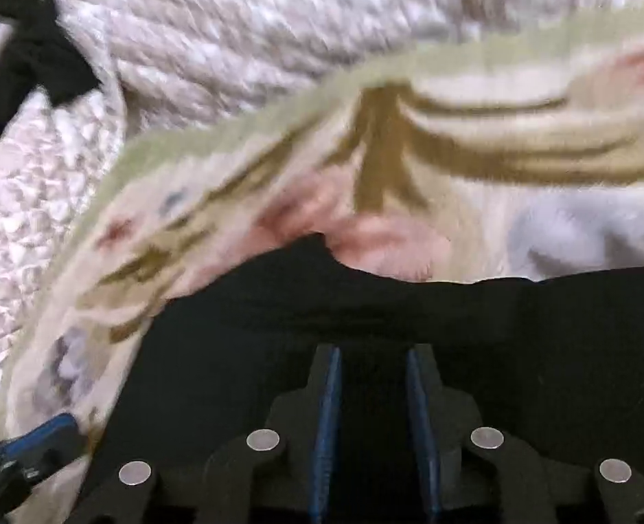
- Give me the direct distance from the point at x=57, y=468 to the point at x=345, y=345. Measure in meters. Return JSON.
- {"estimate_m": 0.161}
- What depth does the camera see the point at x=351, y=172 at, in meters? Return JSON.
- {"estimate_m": 0.269}
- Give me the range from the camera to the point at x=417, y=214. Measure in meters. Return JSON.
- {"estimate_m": 0.223}
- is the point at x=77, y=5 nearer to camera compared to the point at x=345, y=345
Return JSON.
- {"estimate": false}
